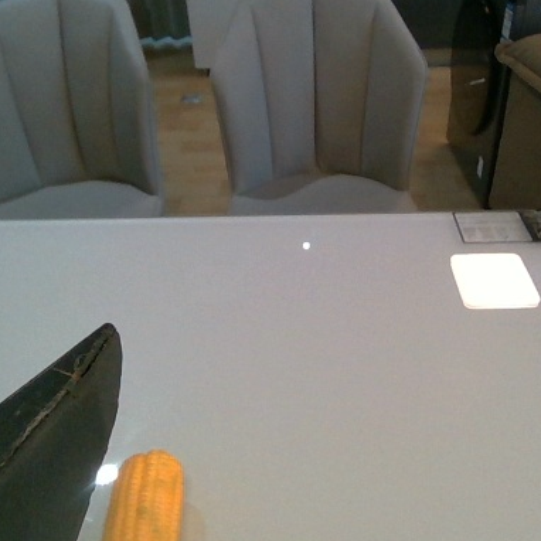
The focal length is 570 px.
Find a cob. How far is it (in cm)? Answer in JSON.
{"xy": [143, 504], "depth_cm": 38.2}
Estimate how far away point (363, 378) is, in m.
0.562
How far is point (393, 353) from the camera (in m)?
0.592
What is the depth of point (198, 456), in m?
0.479
